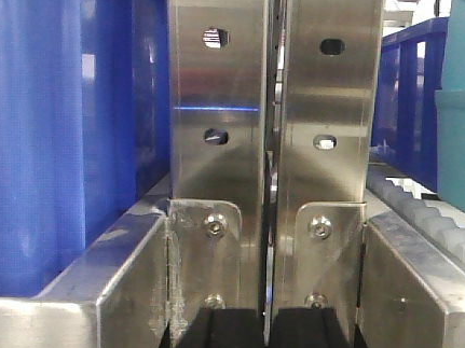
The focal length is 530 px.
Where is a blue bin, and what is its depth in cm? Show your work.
Position in the image: (405, 120)
Opposite edges: (403, 172), (413, 25)
Span in the image = √((413 − 403)² + (172 − 25)²) = 147 px
Real span ≈ 15.6 cm
Distance = focal length × real span / span in the image = 530 × 15.6 / 147 = 56.2 cm
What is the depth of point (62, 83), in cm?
22.6
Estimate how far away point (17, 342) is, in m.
0.164
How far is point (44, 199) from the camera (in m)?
0.227
